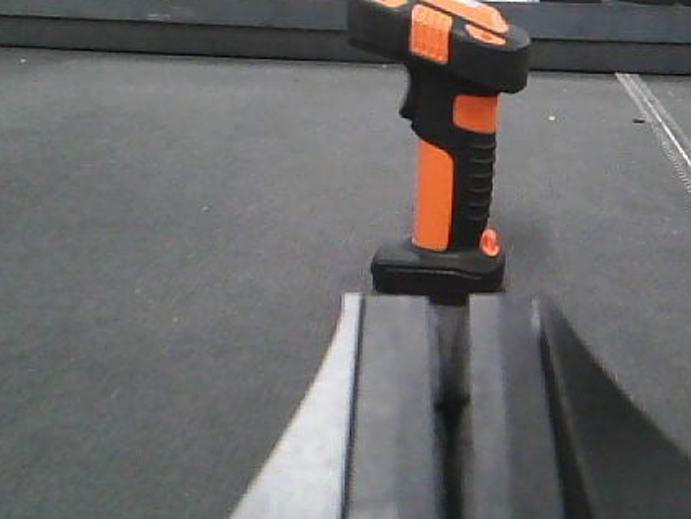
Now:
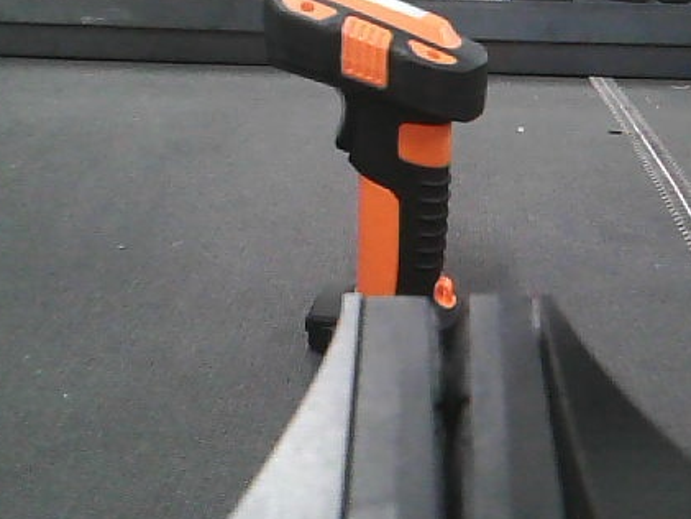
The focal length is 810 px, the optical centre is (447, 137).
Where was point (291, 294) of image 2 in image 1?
[354, 248]
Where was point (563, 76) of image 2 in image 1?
[591, 72]
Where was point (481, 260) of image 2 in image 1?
[519, 224]
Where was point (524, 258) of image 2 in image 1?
[556, 224]
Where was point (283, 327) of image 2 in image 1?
[351, 271]
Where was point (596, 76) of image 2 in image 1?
[622, 72]
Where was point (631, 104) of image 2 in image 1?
[654, 97]
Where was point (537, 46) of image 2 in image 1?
[567, 44]
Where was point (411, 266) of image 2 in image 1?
[462, 218]
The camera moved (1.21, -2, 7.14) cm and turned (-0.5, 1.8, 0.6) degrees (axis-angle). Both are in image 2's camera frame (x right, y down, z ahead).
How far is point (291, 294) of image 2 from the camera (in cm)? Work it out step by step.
Same point in image 1: (354, 248)
Lens distortion: small
With the camera's turn undone = (354, 248) rotated by (0.5, -1.8, -0.6) degrees = (329, 242)
Disparity in y = 242 - 294 = -52 px
Pixels from centre = 242 - 137 = 105 px
Depth = (focal length * move down - pixels from centre * move ahead) / disparity = (810 * (-2) - 105 * 7.14) / (-52) = (-1620 - 749.7) / (-52) = -2369.7 / (-52) = 45.6 cm
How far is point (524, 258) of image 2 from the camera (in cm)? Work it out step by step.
Same point in image 1: (556, 224)
Lens distortion: small
With the camera's turn undone = (556, 224) rotated by (0.5, -1.8, -0.6) degrees = (531, 216)
Disparity in y = 216 - 258 = -42 px
Pixels from centre = 216 - 137 = 79 px
Depth = (focal length * move down - pixels from centre * move ahead) / disparity = (810 * (-2) - 79 * 7.14) / (-42) = (-1620 - 564.06) / (-42) = -2184.06 / (-42) = 52.0 cm
